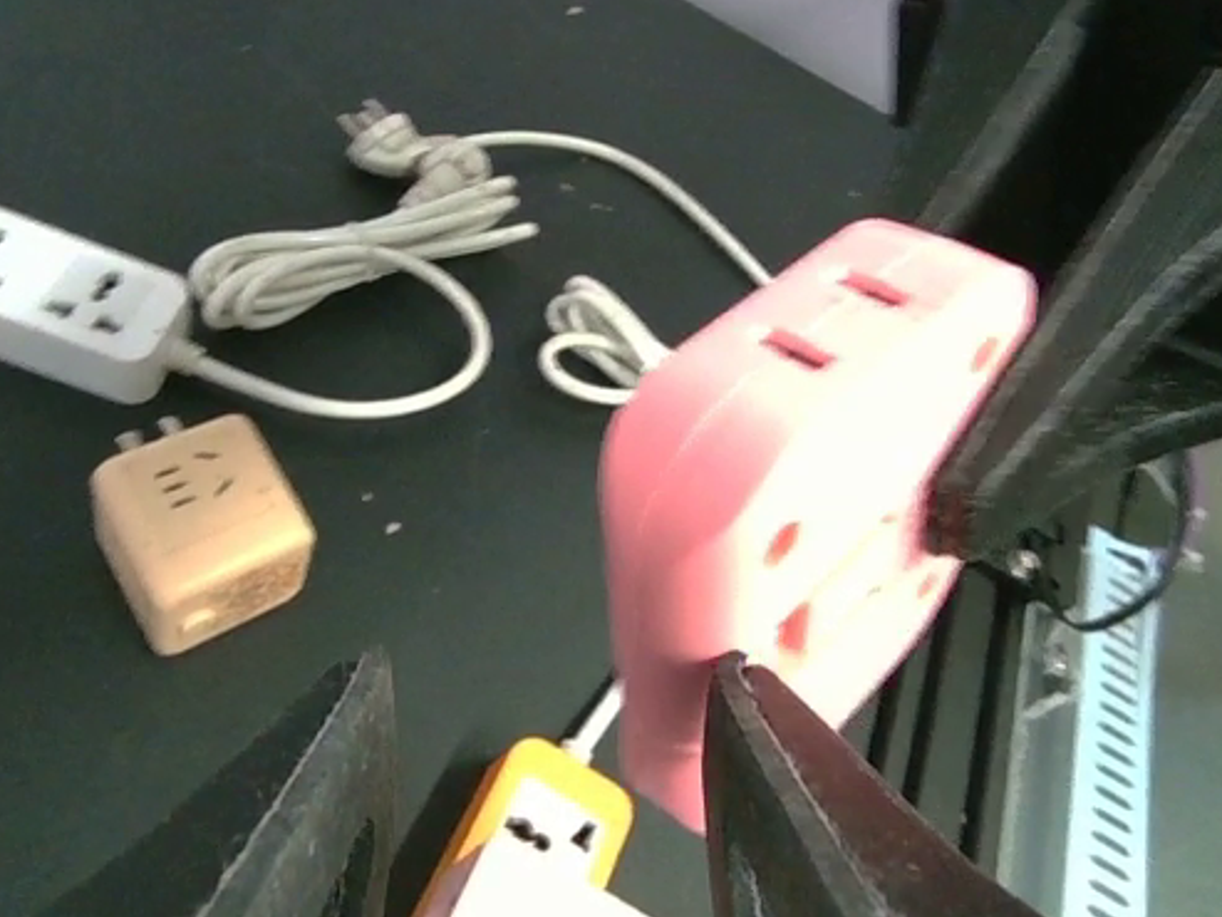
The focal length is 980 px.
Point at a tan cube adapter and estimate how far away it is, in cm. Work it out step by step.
Pixel: (202, 521)
Edges: (158, 440), (247, 617)
Apparent span = √((247 − 158)² + (617 − 440)²) = 198 px
Real span ≈ 7.1 cm
Distance from the camera = focal length × real span / apparent span = 980 × 7.1 / 198 = 35.1 cm
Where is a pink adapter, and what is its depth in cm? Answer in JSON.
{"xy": [769, 459], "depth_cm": 8.2}
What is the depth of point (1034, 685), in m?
0.464
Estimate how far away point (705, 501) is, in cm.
8.2
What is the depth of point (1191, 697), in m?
0.489
